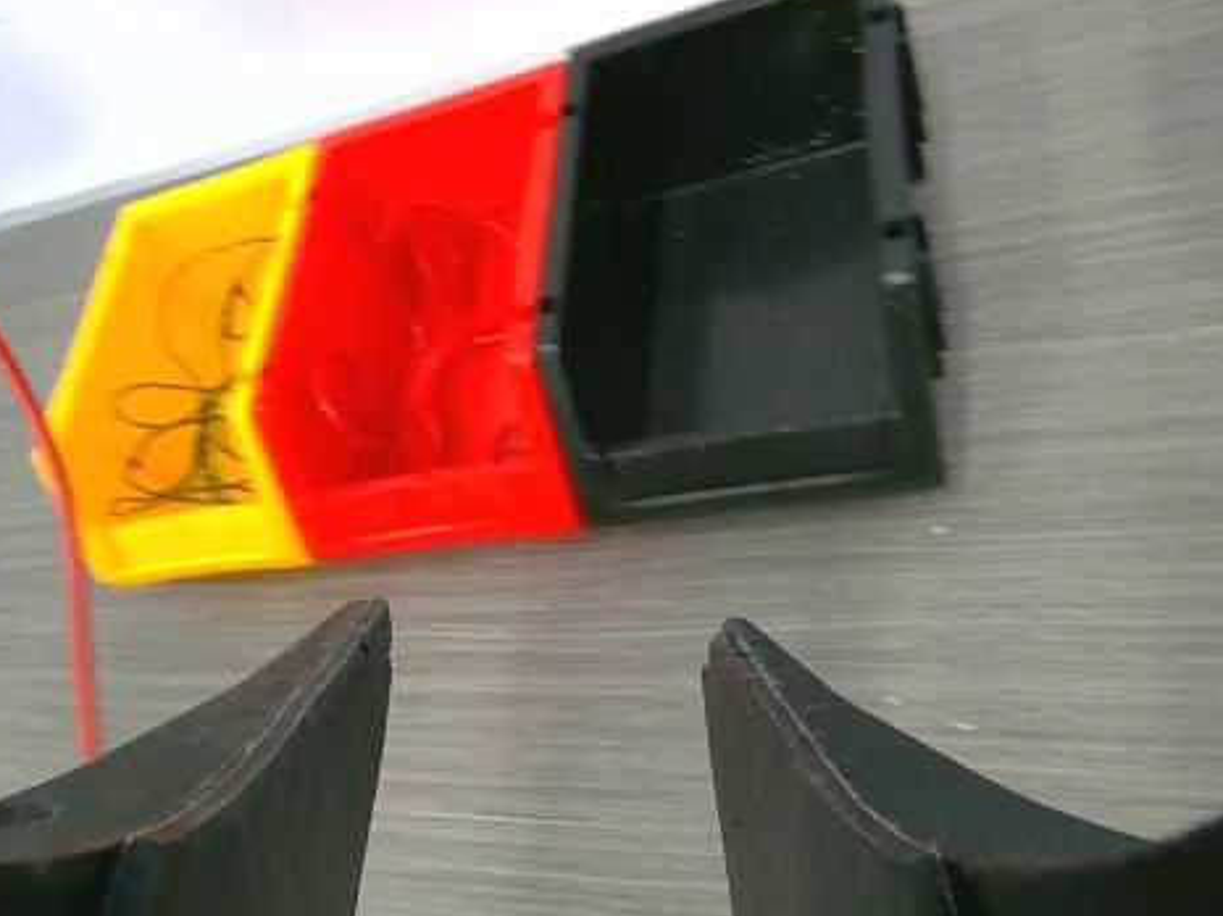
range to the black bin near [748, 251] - 16 in.
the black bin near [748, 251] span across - 5 in.
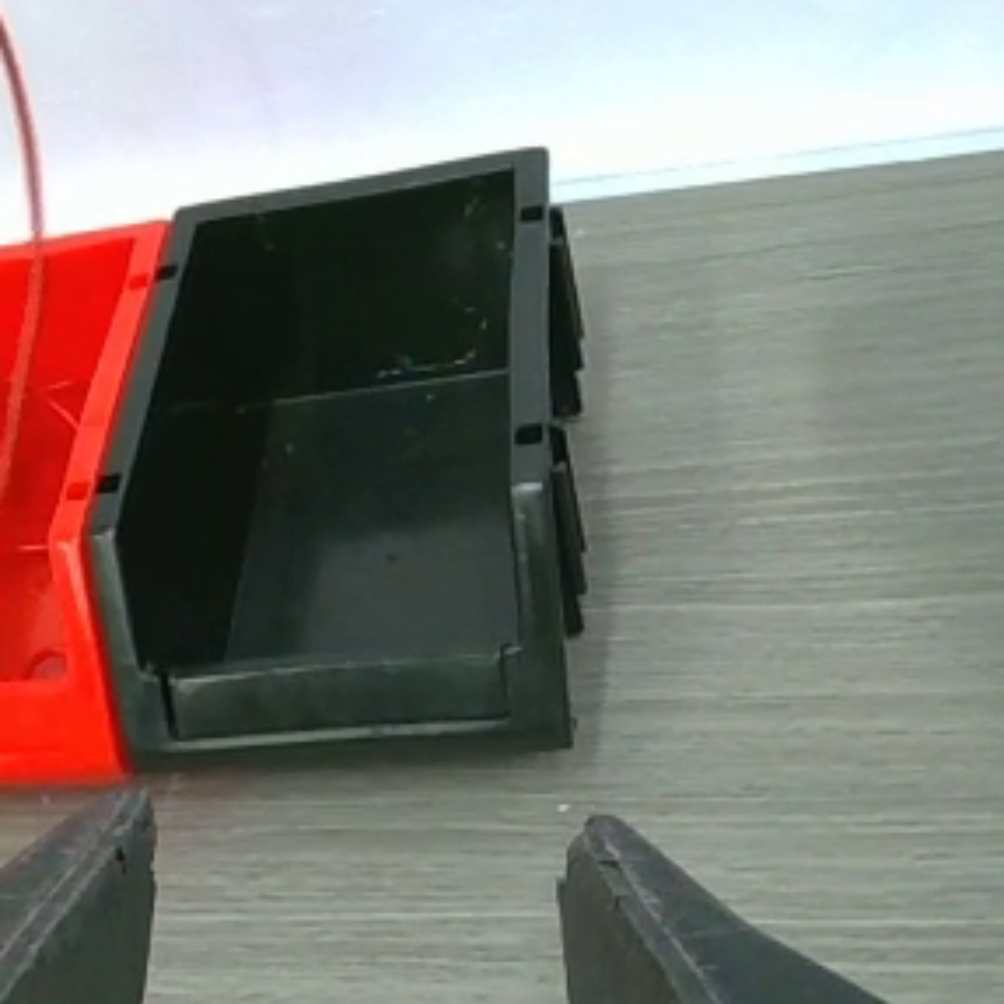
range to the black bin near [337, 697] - 14 in.
